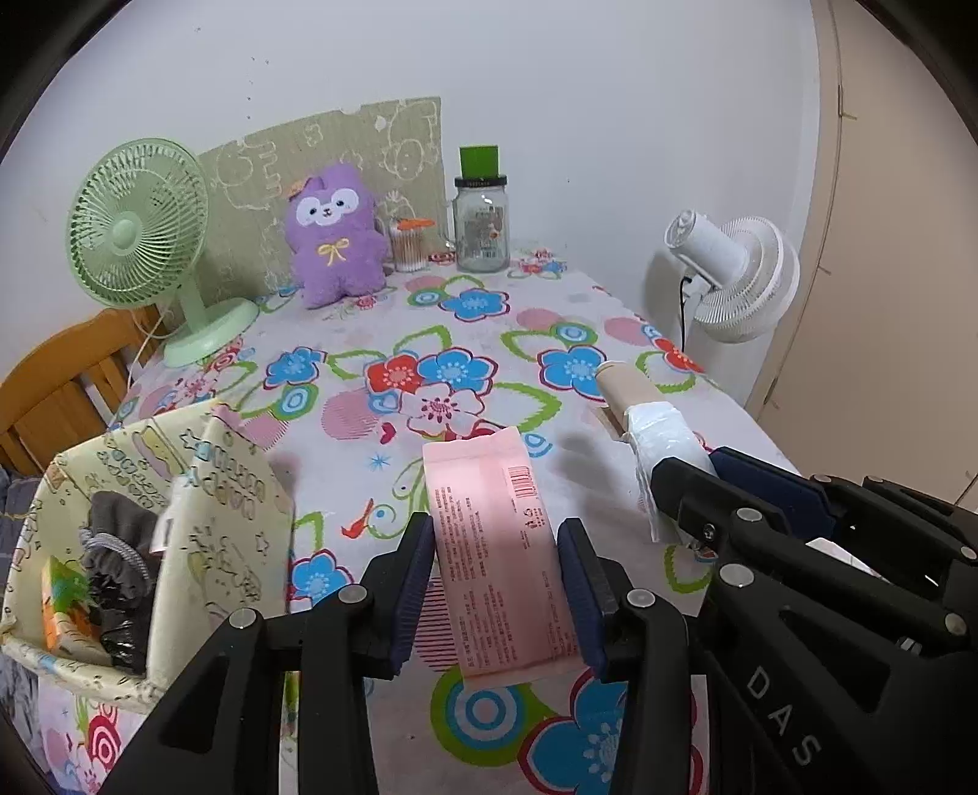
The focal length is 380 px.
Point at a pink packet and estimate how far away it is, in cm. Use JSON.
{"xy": [497, 550], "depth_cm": 11.6}
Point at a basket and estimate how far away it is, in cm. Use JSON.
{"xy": [225, 559], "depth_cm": 12.7}
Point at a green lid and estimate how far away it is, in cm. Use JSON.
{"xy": [480, 161], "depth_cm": 40.8}
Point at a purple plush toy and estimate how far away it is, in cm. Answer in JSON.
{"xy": [330, 233], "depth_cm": 42.2}
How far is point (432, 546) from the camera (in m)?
0.114
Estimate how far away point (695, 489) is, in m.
0.102
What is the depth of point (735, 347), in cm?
102.1
